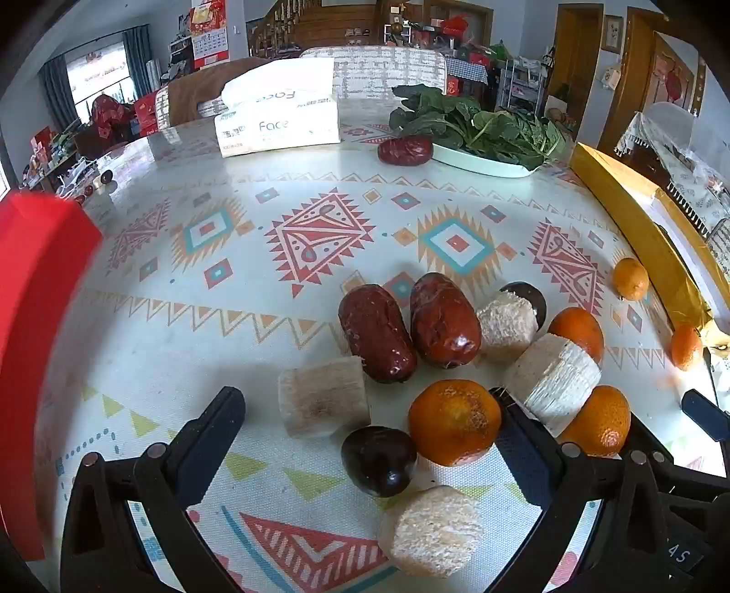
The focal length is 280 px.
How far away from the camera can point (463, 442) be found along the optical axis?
0.081 metres

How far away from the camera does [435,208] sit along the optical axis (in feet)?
0.655

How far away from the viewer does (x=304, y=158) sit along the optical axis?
25.5 centimetres

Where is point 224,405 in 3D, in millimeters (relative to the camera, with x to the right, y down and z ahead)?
(-51, 36, 90)

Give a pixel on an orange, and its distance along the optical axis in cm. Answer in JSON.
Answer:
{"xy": [452, 422], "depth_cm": 8.4}

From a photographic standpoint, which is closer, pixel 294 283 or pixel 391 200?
pixel 294 283

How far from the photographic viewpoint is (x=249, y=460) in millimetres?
98

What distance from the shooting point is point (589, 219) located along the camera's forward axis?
0.694 feet

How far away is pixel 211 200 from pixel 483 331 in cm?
24.0

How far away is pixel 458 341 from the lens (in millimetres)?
103

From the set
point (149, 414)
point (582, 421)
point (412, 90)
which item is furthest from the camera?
point (412, 90)

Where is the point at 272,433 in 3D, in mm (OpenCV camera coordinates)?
(-39, 53, 106)

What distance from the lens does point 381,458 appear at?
7.9 cm

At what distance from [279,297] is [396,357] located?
0.253ft

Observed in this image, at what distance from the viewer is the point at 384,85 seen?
1.932 feet

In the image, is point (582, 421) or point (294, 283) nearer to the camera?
point (582, 421)

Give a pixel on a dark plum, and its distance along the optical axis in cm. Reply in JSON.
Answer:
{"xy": [379, 461], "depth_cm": 7.9}

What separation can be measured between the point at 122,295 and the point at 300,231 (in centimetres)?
14.6

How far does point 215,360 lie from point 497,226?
206 millimetres
